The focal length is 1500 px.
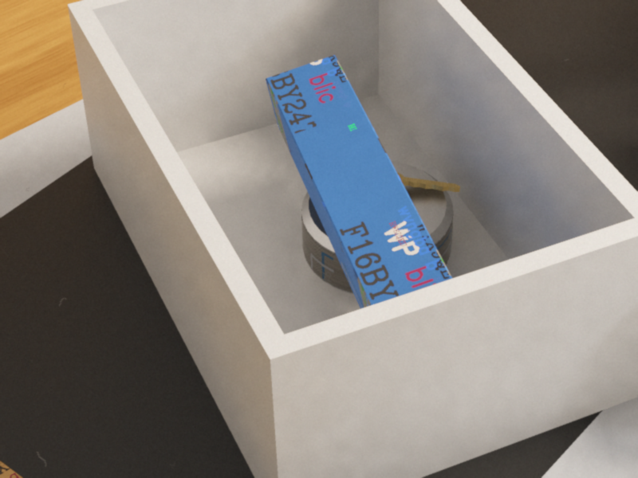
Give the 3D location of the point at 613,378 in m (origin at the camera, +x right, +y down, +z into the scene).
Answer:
(0.149, 0.071, 0.755)

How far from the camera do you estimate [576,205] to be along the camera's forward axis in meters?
0.750

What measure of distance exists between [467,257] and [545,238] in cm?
6.7

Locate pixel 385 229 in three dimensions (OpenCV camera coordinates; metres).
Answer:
(0.033, -0.005, 0.750)

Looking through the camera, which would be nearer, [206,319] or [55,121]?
[206,319]

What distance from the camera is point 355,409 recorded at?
68.4 cm

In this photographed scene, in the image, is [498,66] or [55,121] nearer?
[498,66]

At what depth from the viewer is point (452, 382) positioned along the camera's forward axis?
0.701 m

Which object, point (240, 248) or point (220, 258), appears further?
point (240, 248)

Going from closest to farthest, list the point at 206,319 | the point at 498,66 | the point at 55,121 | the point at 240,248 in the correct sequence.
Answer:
the point at 206,319 < the point at 498,66 < the point at 240,248 < the point at 55,121

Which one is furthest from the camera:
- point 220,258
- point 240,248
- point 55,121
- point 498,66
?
point 55,121

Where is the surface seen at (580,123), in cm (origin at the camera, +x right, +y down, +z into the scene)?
(16.5, -7.3, 94.4)

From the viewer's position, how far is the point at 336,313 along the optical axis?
32.32 inches

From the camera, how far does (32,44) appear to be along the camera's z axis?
1.340 metres

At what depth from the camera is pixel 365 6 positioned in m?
0.917

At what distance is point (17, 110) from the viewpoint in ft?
4.491

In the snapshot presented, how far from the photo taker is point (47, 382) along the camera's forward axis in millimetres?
792

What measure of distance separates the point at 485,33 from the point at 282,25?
0.472 feet

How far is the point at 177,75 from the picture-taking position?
89.1 cm

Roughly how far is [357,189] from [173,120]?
0.182 m

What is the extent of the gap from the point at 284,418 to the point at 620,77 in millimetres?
421

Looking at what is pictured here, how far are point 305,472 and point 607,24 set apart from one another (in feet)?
1.516
